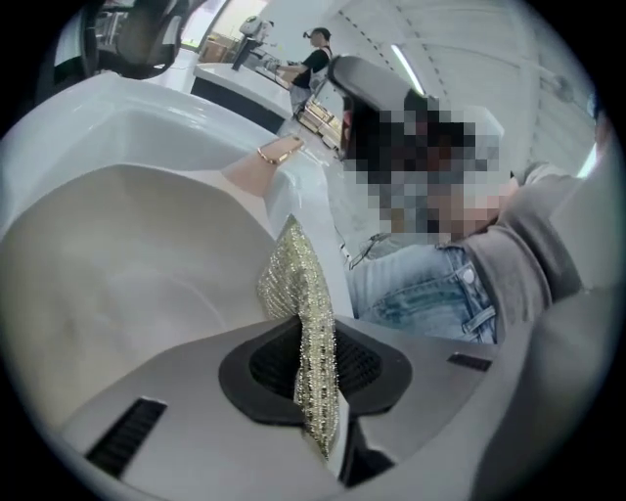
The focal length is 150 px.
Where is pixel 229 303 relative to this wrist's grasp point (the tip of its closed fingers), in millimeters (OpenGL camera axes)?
(-98, -11, -36)

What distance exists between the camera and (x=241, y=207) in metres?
0.125

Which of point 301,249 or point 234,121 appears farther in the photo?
point 234,121

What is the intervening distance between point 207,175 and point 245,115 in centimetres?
55.2

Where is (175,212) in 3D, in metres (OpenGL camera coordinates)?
(-0.132, 0.033, -0.113)

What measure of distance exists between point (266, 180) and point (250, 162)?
0.028 m

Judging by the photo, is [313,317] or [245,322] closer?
[313,317]

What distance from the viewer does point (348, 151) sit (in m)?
0.136

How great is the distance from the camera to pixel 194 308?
0.419 feet

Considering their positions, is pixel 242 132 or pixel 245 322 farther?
pixel 242 132

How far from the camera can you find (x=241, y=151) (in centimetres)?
18.4

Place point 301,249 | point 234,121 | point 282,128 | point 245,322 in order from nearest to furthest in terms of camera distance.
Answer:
point 301,249
point 245,322
point 234,121
point 282,128

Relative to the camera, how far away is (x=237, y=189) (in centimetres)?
12.6

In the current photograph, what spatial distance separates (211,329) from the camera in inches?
5.18

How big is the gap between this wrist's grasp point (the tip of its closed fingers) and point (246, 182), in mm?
140

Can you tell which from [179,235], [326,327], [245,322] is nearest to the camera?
[326,327]

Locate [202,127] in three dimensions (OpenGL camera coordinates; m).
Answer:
(-0.152, 0.168, -0.146)

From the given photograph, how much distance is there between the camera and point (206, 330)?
0.420ft

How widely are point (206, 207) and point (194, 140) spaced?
5.17 inches

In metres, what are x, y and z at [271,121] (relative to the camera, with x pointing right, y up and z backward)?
(-0.151, 0.482, -0.459)

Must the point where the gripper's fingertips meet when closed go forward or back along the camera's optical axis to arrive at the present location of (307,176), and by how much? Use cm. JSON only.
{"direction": "forward", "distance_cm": 14.9}

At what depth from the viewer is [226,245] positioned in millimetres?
139

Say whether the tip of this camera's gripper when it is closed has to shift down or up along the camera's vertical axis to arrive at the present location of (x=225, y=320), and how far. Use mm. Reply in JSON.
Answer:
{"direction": "down", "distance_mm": 30}

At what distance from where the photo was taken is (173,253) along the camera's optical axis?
4.84 inches

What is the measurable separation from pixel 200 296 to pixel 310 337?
0.133 m

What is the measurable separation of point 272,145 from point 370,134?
130 mm

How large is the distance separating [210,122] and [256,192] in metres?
0.157
